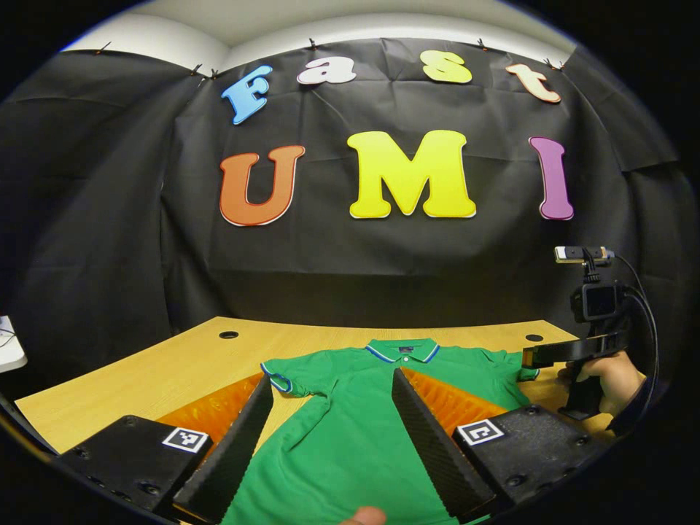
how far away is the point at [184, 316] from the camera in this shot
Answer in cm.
65.7
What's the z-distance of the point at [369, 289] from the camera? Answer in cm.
60.2
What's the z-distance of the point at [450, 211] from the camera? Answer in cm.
56.3
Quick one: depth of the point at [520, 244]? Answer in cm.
55.0
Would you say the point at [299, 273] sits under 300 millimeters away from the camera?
no
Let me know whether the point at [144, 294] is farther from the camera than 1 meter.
no
